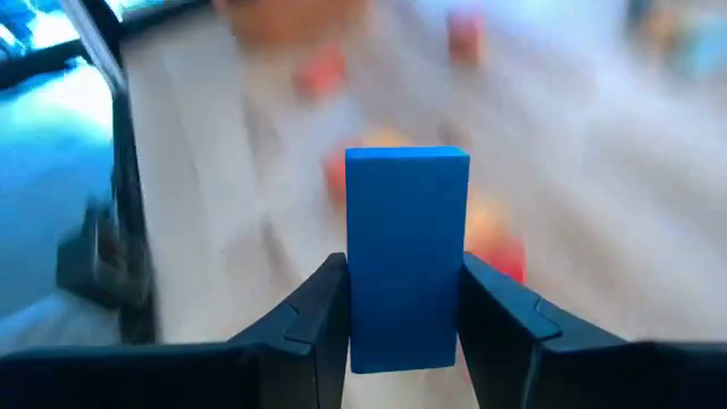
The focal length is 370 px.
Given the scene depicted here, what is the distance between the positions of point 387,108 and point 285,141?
99mm

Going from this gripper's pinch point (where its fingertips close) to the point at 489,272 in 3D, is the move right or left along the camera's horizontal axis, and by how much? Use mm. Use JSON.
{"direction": "right", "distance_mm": 19}

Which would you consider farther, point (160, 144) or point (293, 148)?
point (160, 144)

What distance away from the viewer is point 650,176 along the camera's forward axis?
253mm

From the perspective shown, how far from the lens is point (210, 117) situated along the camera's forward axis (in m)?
0.381

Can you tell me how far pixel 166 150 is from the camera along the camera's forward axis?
36.0cm

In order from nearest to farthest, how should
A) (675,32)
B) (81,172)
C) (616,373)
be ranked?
(616,373) < (675,32) < (81,172)

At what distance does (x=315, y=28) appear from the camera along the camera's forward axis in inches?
18.07

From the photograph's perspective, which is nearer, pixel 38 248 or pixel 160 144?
pixel 38 248

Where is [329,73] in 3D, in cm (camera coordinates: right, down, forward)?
(-4.2, -13.8, 38.6)

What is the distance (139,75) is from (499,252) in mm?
486

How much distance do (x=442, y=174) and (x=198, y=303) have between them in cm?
22.7

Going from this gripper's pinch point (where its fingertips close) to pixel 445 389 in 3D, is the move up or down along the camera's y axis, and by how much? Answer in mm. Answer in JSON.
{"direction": "down", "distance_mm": 80}

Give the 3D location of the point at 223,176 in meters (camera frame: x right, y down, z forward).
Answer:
(-0.129, -0.025, 0.324)

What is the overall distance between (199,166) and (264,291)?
0.154 m

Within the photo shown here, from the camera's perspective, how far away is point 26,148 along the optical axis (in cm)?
40.5

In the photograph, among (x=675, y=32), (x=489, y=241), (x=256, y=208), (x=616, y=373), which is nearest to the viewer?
(x=616, y=373)

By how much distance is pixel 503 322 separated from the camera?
0.070 meters

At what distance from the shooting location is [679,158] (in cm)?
25.8

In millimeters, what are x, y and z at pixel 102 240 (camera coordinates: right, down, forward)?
(-173, 23, 237)

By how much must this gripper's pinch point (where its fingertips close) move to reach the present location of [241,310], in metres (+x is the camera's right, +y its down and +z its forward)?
(-0.096, 0.051, 0.134)

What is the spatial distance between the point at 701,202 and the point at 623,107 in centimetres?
9.9

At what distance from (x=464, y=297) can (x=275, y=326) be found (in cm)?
4.7

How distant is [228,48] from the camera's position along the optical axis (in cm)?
46.8

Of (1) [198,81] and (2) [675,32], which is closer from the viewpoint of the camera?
(2) [675,32]

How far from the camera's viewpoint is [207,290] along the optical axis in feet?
0.845

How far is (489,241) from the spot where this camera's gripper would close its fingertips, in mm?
139
